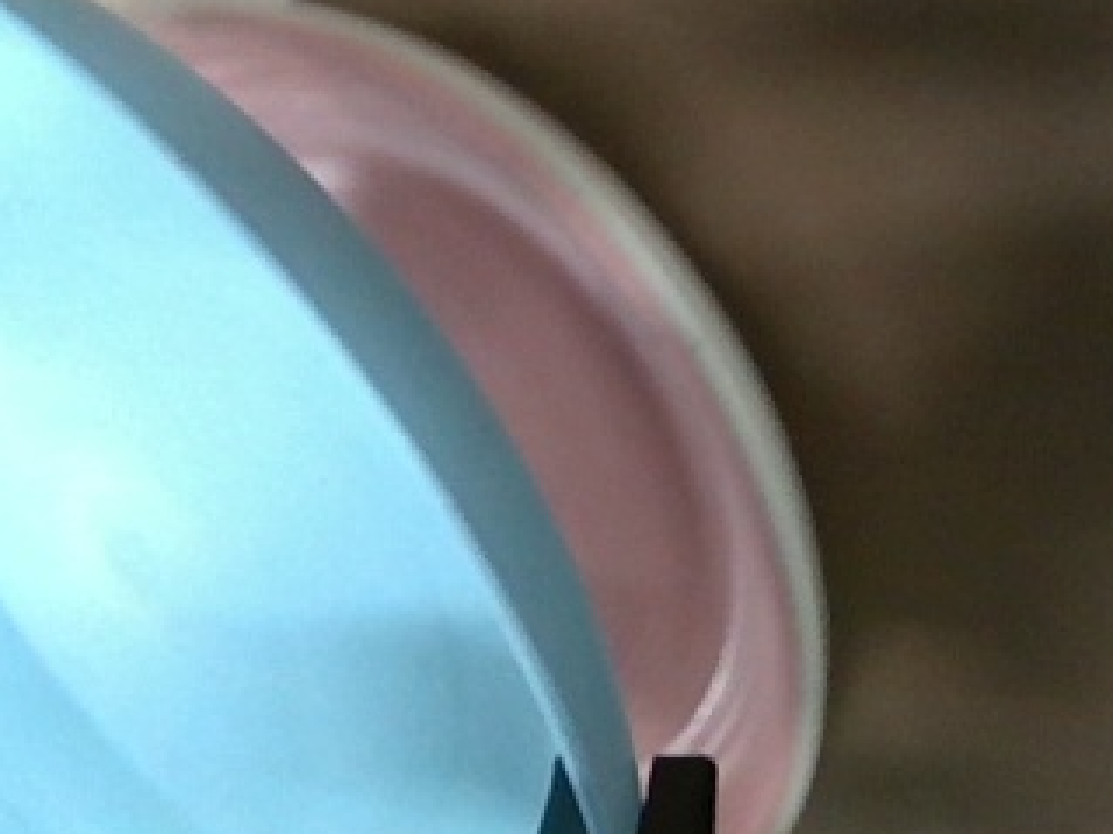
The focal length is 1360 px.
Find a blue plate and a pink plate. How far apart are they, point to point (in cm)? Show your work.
Blue plate: pixel (78, 500), depth ≈ 20.8 cm
Pink plate: pixel (605, 357), depth ≈ 22.4 cm
Offset in the image plane ≈ 8.3 cm
Depth offset = 22.4 − 20.8 = 1.6 cm
Distance = √(offset in the image plane² + depth offset²) = √(8.3² + 1.6²) = 8.5 cm
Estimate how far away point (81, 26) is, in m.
0.131
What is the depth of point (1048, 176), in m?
0.190
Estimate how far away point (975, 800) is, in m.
0.248
